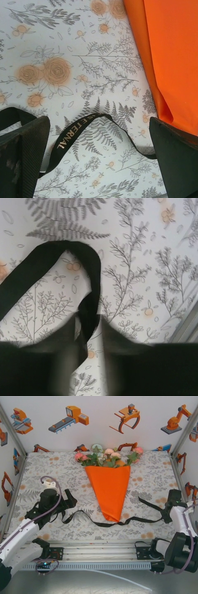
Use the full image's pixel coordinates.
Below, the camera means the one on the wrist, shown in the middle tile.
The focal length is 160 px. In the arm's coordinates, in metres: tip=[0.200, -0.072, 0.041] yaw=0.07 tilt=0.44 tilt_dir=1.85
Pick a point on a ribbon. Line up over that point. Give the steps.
Ribbon: at (18, 288)
Where the gripper would land: (91, 302)
Offset right in the image ≈ -0.078 m
Offset up in the image ≈ 0.014 m
Image right, in the arm's axes = (cos(yaw), sin(yaw)) = (cos(0.07), sin(0.07)) = (0.998, 0.070)
Image up, in the arm's axes = (-sin(yaw), cos(yaw)) = (-0.070, 0.998)
Move = offset right × image right + offset up × image up = -0.078 × (0.998, 0.070) + 0.014 × (-0.070, 0.998) = (-0.079, 0.009) m
New position = tip + move = (0.200, -0.072) + (-0.079, 0.009) = (0.121, -0.063) m
Distance to move = √((-0.079)² + 0.009²) = 0.080 m
Lined up already (within 0.02 m)? 0.080 ≥ 0.02, so no
